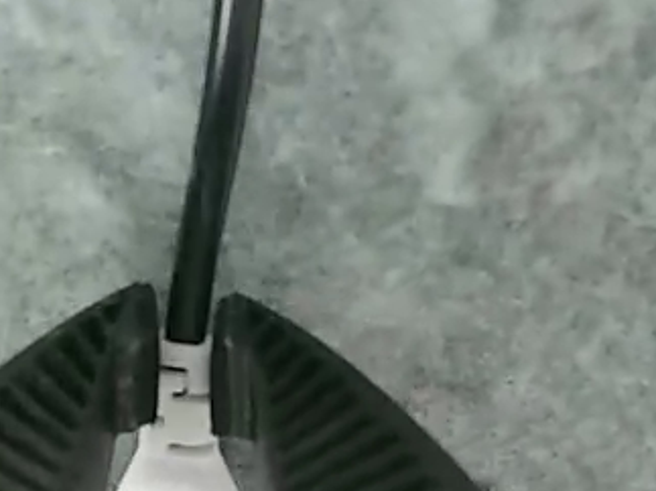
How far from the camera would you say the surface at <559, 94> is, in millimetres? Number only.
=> 125
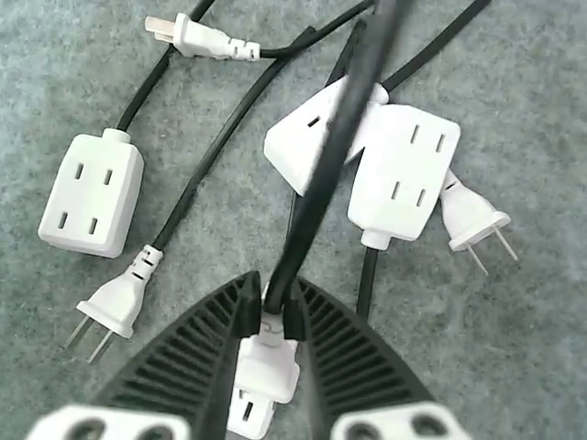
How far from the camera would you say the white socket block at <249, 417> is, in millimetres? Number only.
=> 154
